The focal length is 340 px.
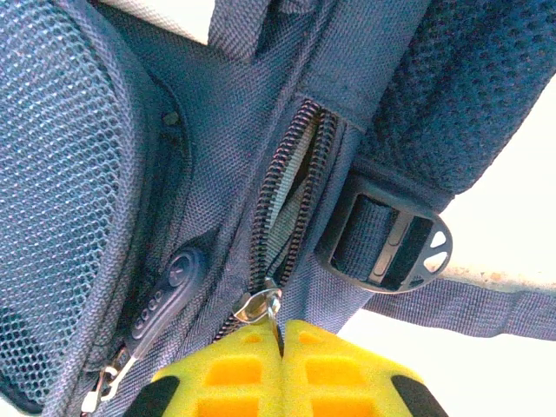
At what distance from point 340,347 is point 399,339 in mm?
117

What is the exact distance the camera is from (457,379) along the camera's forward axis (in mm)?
174

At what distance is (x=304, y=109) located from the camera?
3.13 inches

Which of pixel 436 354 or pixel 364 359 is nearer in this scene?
pixel 364 359

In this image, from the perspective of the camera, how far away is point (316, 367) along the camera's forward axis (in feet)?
0.228

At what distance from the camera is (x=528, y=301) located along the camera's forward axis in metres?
0.157

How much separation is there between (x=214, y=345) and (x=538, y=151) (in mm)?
151

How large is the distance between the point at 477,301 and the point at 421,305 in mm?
26

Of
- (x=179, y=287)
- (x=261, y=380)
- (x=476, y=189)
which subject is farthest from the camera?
(x=476, y=189)

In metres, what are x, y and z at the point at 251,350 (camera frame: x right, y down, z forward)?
(-0.006, 0.030, 0.073)

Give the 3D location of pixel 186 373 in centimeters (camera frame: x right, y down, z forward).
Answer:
(-1.8, 3.1, 6.4)

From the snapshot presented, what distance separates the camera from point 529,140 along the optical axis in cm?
14.2

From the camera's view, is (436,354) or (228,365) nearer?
(228,365)

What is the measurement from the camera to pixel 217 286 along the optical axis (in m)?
0.094

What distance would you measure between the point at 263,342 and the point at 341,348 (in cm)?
1.7

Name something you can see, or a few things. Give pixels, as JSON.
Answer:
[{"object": "dark rubber zip puller", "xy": [167, 294]}, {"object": "mesh pocket", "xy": [61, 174]}, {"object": "black strap buckle", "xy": [388, 248]}]

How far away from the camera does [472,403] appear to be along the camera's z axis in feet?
0.576

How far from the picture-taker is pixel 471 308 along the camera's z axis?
0.161 meters
